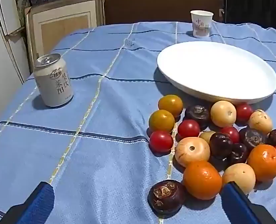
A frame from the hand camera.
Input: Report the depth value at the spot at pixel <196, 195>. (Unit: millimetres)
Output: 197 millimetres
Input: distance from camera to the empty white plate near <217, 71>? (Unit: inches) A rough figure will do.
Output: 17 inches
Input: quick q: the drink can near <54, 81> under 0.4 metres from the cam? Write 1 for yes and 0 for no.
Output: 1
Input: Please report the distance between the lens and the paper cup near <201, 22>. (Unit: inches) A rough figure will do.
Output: 23 inches
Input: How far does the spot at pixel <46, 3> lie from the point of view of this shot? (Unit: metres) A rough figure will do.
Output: 1.32 metres
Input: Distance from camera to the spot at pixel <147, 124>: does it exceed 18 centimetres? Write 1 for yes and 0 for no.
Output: 1
